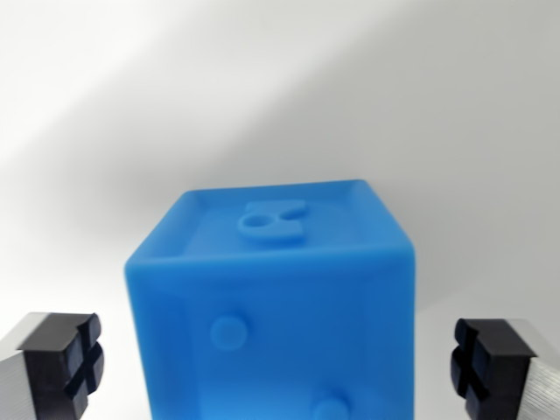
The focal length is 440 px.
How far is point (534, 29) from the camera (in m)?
0.121
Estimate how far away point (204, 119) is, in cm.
12.7
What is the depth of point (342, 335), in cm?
9.0
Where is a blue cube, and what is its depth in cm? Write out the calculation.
Location: (271, 292)
Edges: (130, 300), (413, 300)
Apparent size = 413 - 130 = 283 px
Physical size ≈ 5.4 cm
Depth = focal length · physical size / apparent size = 440 · 5.4 / 283 = 8.4 cm
